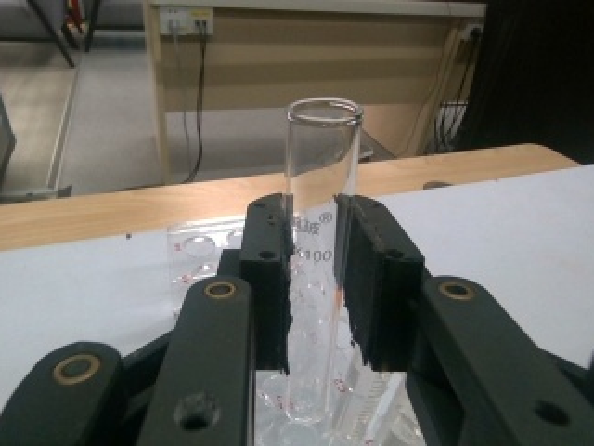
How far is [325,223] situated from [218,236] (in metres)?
0.143

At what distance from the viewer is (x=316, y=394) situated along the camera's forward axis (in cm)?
11.4

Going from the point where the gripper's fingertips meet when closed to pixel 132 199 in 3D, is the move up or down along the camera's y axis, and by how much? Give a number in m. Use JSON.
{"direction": "up", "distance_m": 0.025}

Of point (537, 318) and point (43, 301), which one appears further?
point (537, 318)

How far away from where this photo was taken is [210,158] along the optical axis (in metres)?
1.880

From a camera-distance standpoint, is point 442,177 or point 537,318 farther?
point 442,177

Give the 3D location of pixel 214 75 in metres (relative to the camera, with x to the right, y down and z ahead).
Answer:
(-0.293, -0.521, 1.405)

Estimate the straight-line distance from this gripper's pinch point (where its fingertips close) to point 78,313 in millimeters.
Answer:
211

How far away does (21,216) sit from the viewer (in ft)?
1.165

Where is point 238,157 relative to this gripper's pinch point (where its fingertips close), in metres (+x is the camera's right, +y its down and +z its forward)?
(-0.285, -0.318, 1.811)

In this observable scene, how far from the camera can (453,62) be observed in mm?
1659

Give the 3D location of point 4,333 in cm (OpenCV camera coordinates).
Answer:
(-18.0, 6.8, 23.5)

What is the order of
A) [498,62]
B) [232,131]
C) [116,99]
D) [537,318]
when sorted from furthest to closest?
1. [116,99]
2. [232,131]
3. [498,62]
4. [537,318]

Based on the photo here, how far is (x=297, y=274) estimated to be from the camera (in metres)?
0.092

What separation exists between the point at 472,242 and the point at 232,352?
0.355 metres

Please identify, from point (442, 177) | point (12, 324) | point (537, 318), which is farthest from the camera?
point (442, 177)

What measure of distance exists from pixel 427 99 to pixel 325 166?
1.819 metres

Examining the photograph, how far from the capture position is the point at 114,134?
2.013 meters

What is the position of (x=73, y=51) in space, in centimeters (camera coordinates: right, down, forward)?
(-184.9, -142.1, 319.7)

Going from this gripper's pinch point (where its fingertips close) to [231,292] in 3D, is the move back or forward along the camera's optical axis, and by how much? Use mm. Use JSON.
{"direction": "back", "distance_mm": 42}

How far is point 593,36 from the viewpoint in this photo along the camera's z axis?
112.2 centimetres

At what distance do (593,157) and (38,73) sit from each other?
10.305 feet

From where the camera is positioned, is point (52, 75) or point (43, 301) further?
point (52, 75)

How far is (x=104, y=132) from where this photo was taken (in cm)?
202.9

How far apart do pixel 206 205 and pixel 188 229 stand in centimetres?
18.3

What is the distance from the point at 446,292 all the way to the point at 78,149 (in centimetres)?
210.5

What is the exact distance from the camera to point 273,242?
0.275 ft
